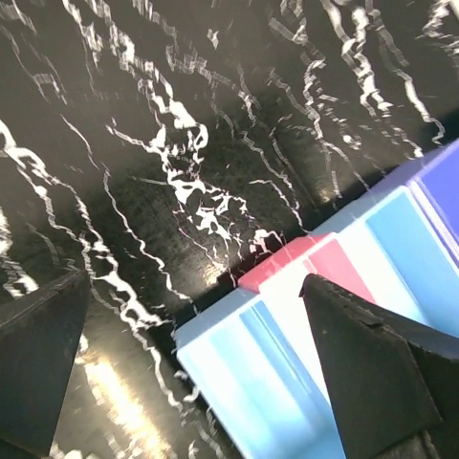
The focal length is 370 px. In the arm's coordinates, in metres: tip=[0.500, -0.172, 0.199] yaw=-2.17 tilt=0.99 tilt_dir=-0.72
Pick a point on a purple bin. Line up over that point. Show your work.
Purple bin: pixel (448, 181)
Going straight down, the gripper lands at: (162, 277)
Gap right in the image ≈ 0.257 m
Gap up in the image ≈ 0.091 m
Image right, in the arm's axes = (cos(yaw), sin(yaw)) = (cos(-2.17), sin(-2.17)) = (-0.564, -0.826)
Image up, in the arm's axes = (-sin(yaw), cos(yaw)) = (0.826, -0.564)
Move = gap right · image right + gap up · image up = 0.257 · (-0.564, -0.826) + 0.091 · (0.826, -0.564) = (-0.070, -0.264) m
Target = tip + move = (0.500, -0.172) + (-0.070, -0.264) = (0.430, -0.436) m
Distance to move = √((-0.070)² + (-0.264)²) = 0.273 m
Lined up before moving (within 0.02 m)? 0.273 ≥ 0.02, so no
